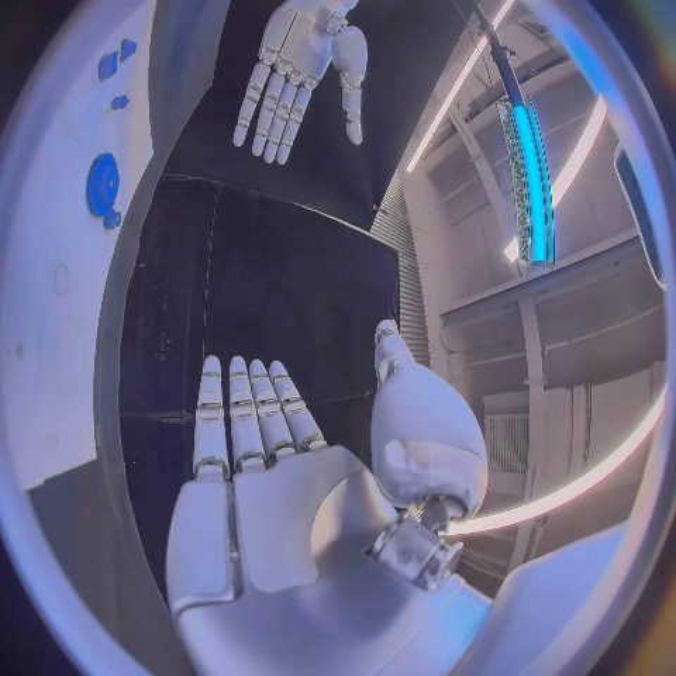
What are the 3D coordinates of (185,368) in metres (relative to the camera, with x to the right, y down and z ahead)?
(-0.589, 0.100, 0.627)

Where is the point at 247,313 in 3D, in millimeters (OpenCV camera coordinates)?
(-359, -82, 761)

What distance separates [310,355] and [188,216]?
2.506ft

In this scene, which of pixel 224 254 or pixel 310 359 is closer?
pixel 224 254

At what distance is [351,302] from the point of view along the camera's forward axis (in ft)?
3.348

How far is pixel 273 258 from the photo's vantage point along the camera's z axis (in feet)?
2.707

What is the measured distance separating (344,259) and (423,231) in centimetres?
124.6

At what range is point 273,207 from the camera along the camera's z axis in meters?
0.826

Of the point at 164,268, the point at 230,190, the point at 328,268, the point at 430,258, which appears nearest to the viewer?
the point at 164,268

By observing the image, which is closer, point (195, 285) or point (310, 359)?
point (195, 285)

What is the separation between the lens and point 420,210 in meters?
1.747

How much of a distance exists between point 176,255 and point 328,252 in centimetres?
74.1

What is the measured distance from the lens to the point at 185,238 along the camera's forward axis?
61.7 cm

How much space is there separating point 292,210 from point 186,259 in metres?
0.541

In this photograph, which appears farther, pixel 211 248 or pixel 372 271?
pixel 372 271

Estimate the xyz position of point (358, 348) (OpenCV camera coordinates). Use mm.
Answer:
(152, 51, 1046)

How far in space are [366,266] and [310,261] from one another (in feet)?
1.233

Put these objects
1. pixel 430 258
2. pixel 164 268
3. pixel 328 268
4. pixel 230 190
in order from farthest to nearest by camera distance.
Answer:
1. pixel 430 258
2. pixel 328 268
3. pixel 230 190
4. pixel 164 268

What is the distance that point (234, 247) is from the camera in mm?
730

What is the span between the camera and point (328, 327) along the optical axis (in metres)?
0.945

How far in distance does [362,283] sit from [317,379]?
516 mm

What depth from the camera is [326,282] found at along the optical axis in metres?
0.965

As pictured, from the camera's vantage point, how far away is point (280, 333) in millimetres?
836
